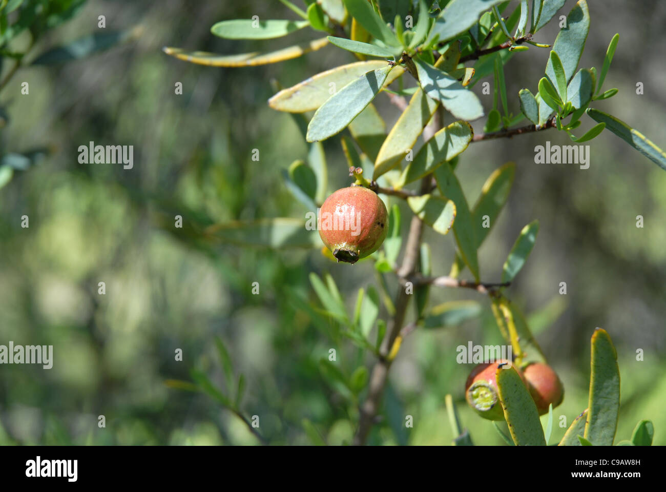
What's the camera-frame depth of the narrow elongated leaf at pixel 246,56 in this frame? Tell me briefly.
Close to 0.239m.
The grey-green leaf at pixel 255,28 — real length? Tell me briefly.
My estimate is 0.030m.
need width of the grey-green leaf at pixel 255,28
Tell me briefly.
Maybe 0.006m.
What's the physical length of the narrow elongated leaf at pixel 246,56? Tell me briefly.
It's 0.048m long.
